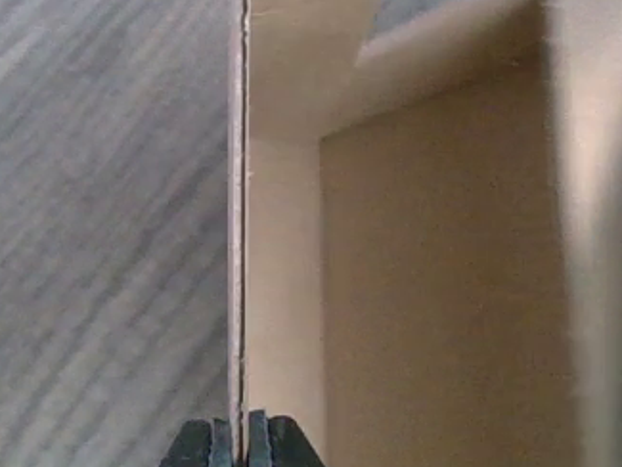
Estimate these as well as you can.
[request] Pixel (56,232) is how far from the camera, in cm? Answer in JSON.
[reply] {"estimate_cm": 25.4}
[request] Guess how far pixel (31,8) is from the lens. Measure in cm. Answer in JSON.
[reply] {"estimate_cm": 26.2}
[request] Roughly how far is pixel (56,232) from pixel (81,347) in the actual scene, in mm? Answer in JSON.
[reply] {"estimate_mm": 40}
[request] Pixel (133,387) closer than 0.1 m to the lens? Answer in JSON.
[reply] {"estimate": false}
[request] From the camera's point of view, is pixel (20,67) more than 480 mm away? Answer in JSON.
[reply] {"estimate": false}
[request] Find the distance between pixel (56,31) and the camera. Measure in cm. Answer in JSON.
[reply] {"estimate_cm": 26.1}
